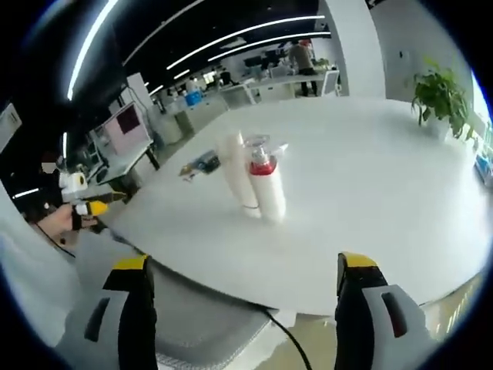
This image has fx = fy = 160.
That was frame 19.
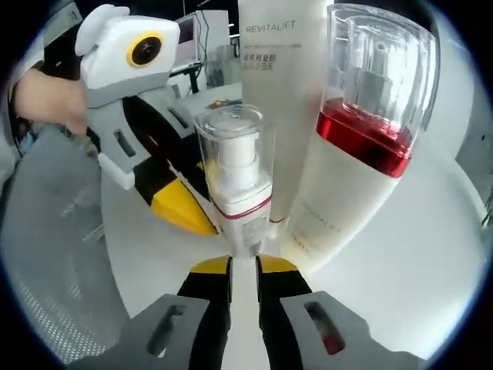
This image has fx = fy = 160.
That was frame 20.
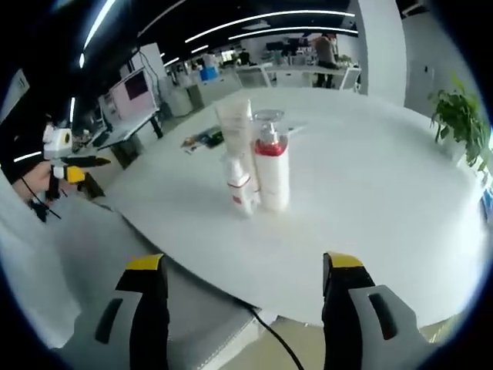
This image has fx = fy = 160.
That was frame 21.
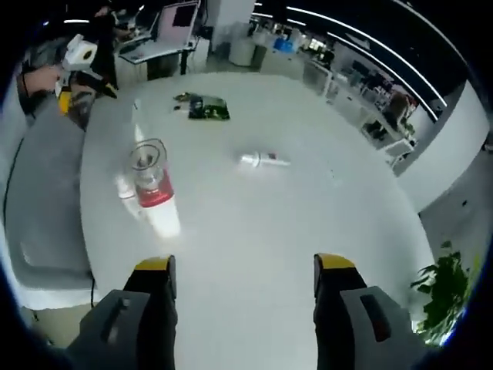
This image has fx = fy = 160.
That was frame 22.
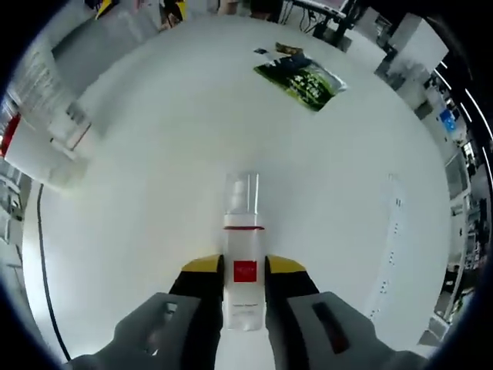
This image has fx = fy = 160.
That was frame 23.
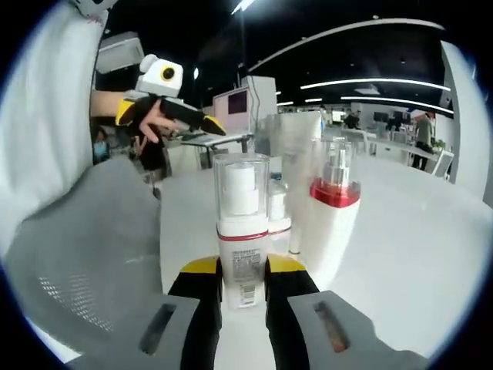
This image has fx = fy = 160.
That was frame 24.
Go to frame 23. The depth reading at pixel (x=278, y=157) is 15.8cm.
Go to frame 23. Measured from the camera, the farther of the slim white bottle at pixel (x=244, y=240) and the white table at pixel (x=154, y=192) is the white table.
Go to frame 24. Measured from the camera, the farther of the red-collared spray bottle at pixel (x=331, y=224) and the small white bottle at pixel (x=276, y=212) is the small white bottle.
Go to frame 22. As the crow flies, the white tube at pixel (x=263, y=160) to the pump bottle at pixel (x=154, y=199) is 25.2cm.
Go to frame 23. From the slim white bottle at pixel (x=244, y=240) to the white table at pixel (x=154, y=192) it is 9.2cm.
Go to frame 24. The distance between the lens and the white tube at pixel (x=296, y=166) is 14.9cm.
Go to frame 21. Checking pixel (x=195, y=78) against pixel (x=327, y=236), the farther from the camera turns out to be pixel (x=195, y=78).
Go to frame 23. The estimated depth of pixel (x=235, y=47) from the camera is 22.6cm.
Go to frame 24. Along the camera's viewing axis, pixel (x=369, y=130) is 350.4cm out.
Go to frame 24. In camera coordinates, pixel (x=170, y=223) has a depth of 32.0cm.
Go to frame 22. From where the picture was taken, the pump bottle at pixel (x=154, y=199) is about 13.4cm away.
